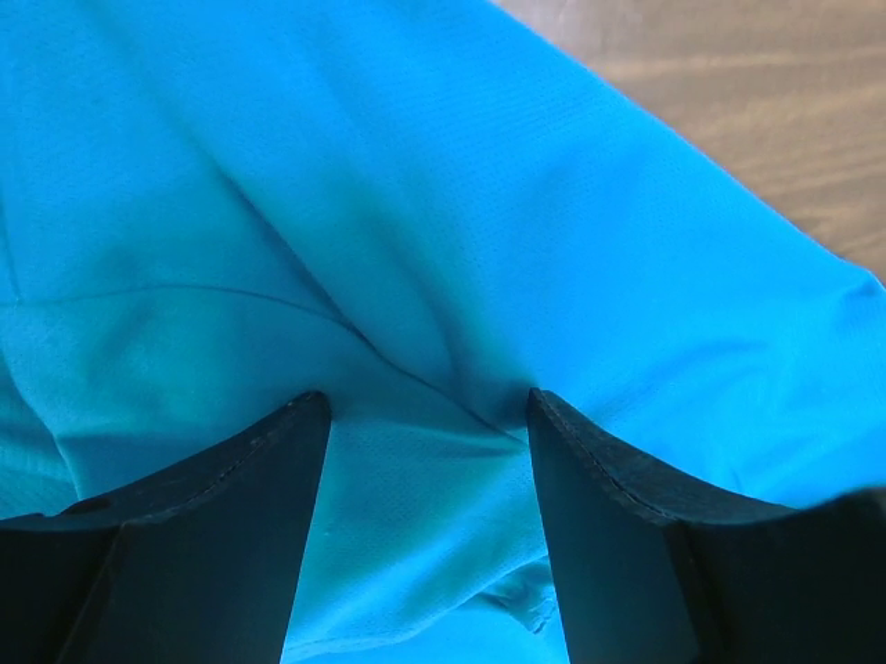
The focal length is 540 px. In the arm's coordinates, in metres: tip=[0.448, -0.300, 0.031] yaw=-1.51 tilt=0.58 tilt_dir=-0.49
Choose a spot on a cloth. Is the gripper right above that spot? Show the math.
Cloth: at (385, 206)
Spot straight below the gripper: (424, 396)
Error right in the picture ≈ -0.009 m
Error up in the picture ≈ 0.053 m
Picture right, in the arm's axes = (cos(yaw), sin(yaw)) = (cos(-1.51), sin(-1.51)) = (0.061, -0.998)
Picture up, in the arm's axes = (-sin(yaw), cos(yaw)) = (0.998, 0.061)
Move = error right × picture right + error up × picture up = -0.009 × (0.061, -0.998) + 0.053 × (0.998, 0.061) = (0.052, 0.012) m
New position = tip + move = (0.448, -0.300) + (0.052, 0.012) = (0.500, -0.288) m
Distance to move = √(0.052² + 0.012²) = 0.053 m
Lined up (within 0.02 m)? 0.053 ≥ 0.02, so no
